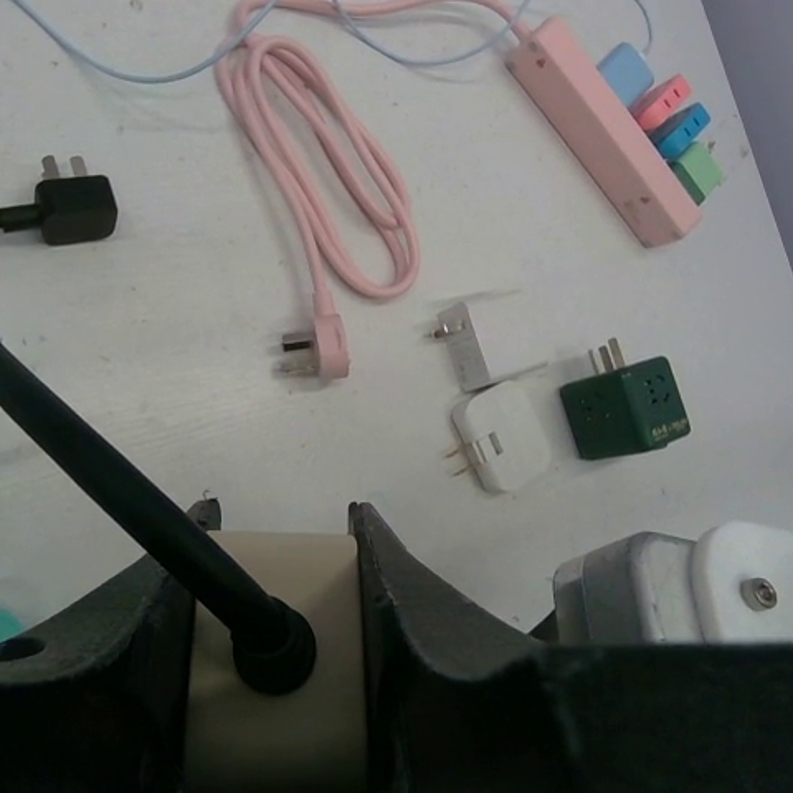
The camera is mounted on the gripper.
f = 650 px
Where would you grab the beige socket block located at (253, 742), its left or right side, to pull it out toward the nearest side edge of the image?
Left
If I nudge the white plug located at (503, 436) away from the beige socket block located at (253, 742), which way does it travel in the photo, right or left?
Right
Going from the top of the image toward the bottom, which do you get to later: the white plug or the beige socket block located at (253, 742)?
The beige socket block
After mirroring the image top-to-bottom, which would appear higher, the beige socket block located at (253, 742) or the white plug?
The beige socket block
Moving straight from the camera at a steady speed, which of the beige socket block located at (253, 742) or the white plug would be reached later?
The white plug
